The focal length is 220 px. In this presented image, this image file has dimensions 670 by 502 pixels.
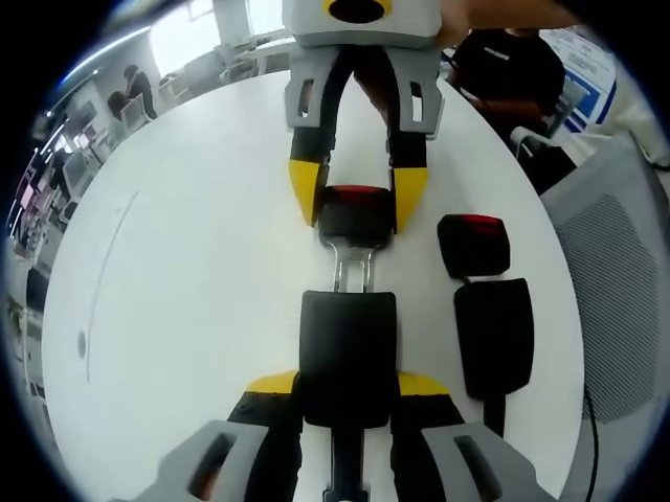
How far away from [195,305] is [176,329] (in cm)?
2.7

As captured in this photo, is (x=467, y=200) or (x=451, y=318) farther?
(x=467, y=200)

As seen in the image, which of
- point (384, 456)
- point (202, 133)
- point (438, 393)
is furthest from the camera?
point (202, 133)

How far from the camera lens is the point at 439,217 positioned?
167 mm

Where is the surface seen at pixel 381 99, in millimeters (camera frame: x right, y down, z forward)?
(28, -126, 130)

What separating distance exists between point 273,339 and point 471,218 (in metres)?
0.156

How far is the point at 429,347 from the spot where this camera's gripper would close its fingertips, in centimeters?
5.2

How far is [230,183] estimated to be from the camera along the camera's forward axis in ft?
0.625

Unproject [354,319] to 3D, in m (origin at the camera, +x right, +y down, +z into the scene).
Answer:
(0.005, 0.025, 0.105)

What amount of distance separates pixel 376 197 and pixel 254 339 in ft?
0.410

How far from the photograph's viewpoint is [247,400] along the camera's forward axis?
7.2cm

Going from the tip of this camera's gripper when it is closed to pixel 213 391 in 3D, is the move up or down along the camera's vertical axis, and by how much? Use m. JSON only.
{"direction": "down", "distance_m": 0.024}

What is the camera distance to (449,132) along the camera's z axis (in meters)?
0.228

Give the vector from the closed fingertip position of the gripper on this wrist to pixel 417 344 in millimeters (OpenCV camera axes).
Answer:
(42, -11, 11)

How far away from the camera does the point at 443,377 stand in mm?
117

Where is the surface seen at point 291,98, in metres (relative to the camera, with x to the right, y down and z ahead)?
(-0.034, -0.111, 0.112)

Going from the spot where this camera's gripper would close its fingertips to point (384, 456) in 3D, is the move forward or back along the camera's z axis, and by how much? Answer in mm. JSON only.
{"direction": "back", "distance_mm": 19}

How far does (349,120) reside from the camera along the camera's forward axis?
0.764ft

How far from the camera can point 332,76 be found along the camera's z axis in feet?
0.344

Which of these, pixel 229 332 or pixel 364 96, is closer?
pixel 229 332

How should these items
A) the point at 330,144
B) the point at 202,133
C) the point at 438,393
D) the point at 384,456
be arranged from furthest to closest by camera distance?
the point at 202,133 > the point at 330,144 > the point at 384,456 > the point at 438,393

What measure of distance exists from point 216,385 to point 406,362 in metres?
0.125

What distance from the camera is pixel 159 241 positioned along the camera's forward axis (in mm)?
166

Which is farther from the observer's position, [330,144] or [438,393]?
[330,144]

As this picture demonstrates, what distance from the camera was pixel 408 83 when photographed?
0.094 metres

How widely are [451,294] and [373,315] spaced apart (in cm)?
6.9
